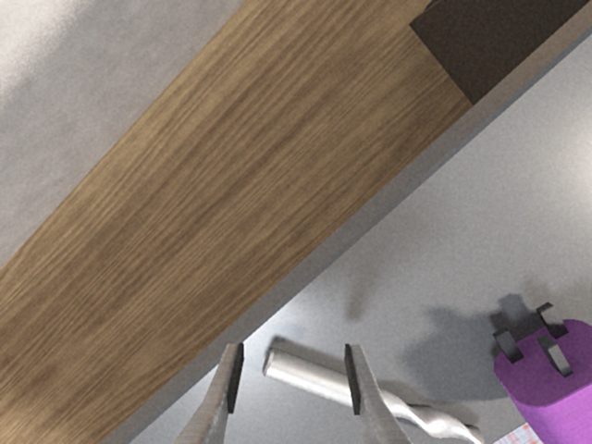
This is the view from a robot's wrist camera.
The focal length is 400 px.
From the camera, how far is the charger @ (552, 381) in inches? About 6.4 inches
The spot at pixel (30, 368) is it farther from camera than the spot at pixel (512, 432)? Yes
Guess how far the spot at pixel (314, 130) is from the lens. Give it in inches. About 36.6 inches
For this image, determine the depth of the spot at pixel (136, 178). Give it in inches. About 37.4 inches
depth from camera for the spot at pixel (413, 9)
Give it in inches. About 34.0 inches
